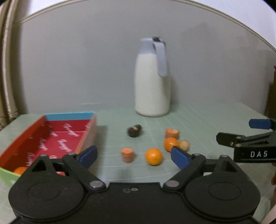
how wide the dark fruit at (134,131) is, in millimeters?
around 37 mm
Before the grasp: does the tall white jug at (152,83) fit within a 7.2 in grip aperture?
yes
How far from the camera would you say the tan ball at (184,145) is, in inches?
around 10 in
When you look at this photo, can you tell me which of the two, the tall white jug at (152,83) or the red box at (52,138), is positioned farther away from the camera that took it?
the tall white jug
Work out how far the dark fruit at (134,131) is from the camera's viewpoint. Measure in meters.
around 0.31 m
